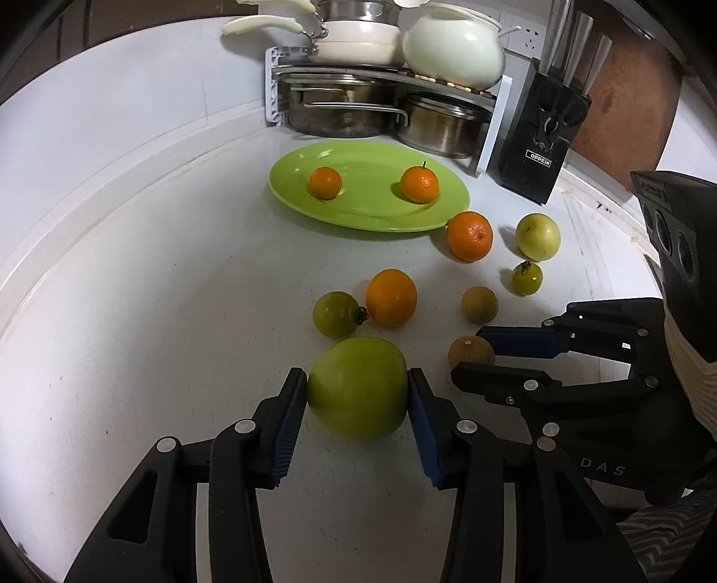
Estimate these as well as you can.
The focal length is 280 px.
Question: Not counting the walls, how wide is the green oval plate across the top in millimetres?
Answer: 202

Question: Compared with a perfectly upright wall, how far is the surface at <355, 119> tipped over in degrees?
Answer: 10

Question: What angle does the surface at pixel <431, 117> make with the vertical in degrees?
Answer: 6

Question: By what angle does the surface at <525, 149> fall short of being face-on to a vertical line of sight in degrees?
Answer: 78

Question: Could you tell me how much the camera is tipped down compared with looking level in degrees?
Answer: 49

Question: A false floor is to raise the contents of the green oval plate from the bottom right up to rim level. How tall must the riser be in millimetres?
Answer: 16

